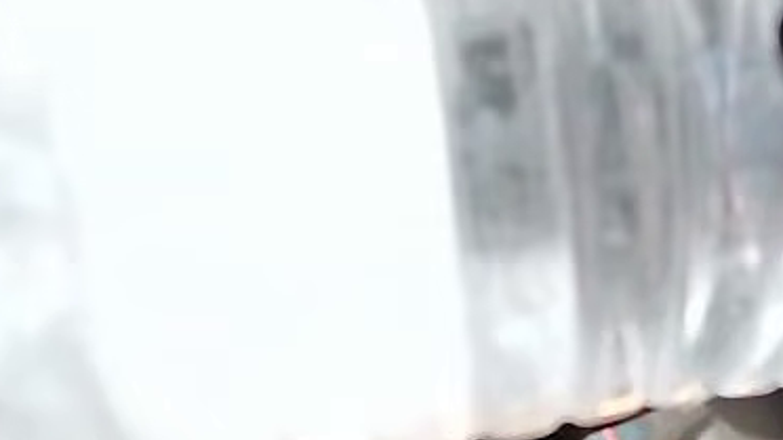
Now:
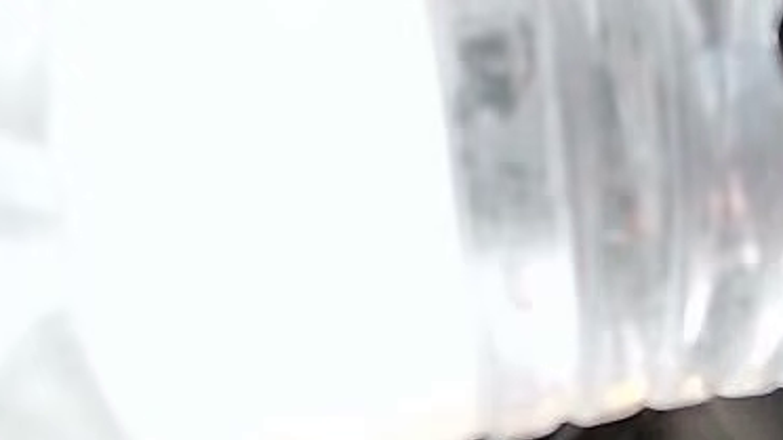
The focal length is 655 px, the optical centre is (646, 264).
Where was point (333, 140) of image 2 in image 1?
[105, 35]
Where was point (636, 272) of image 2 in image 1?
moved
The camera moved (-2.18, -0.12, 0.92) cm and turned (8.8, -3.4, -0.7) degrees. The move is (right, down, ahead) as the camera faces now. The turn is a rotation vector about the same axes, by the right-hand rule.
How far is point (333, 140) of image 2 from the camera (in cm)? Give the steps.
Same point in image 1: (105, 35)
Lens distortion: small
Without the rotation = (105, 35) rotated by (-8.8, 3.4, 0.7) degrees = (189, 145)
Shift in x = 189 - 333 = -144 px
Pixels from centre = 189 - 646 = -457 px
Depth = (focal length × move right - pixels from centre × move ahead) / shift = (655 × (-2.18) - (-457) × 0.92) / (-144) = (-1427.9 - (-420.44)) / (-144) = -1007.46 / (-144) = 7.0 cm
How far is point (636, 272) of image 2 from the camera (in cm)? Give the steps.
Same point in image 1: it moved, so can't triangulate
Depth ≈ 8.2 cm
